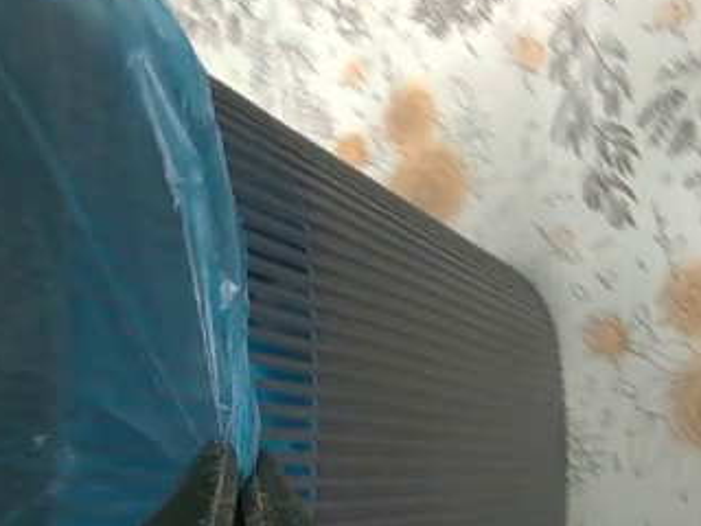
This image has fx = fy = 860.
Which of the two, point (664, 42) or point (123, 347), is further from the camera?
point (664, 42)

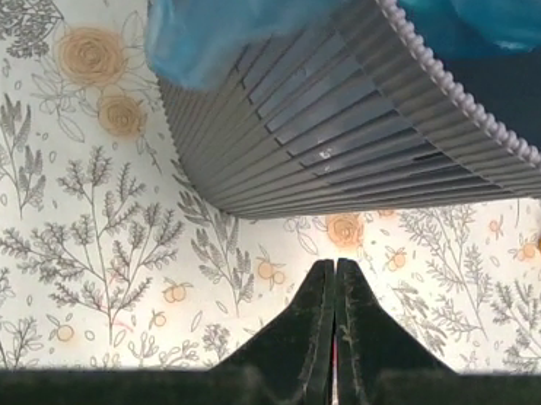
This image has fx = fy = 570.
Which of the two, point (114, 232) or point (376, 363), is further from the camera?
point (114, 232)

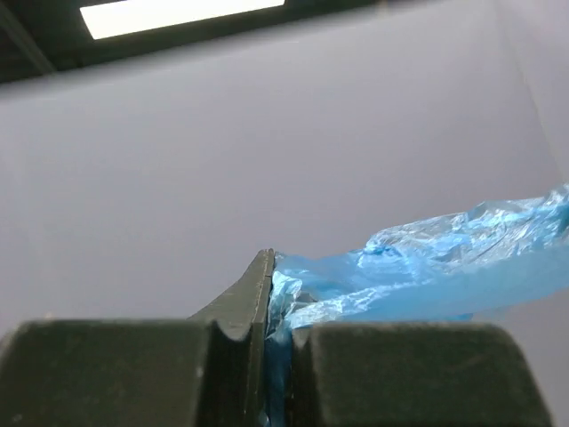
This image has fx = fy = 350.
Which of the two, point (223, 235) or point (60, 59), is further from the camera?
point (60, 59)

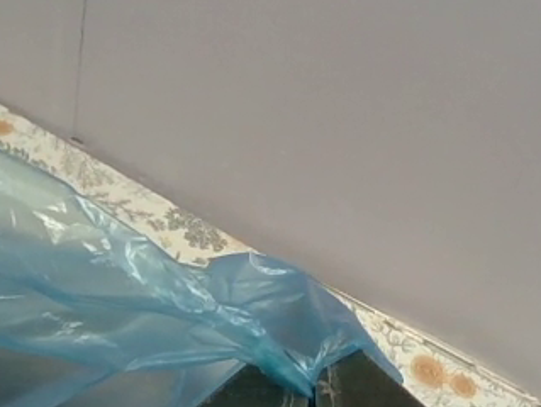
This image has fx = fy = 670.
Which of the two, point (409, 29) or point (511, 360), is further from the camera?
point (511, 360)

